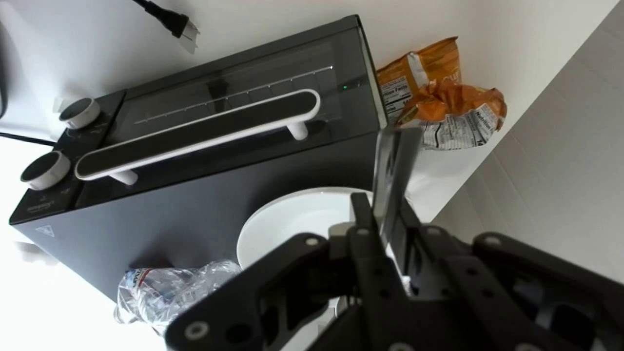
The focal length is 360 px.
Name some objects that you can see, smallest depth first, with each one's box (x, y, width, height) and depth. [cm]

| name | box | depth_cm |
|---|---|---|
| white plate | [236, 187, 136, 82] | 29.0 |
| black toaster oven | [10, 16, 376, 283] | 30.6 |
| crumpled clear plastic bottle | [114, 260, 127, 76] | 35.5 |
| orange snack bag | [397, 80, 110, 70] | 40.8 |
| orange snack bag | [377, 37, 84, 88] | 44.3 |

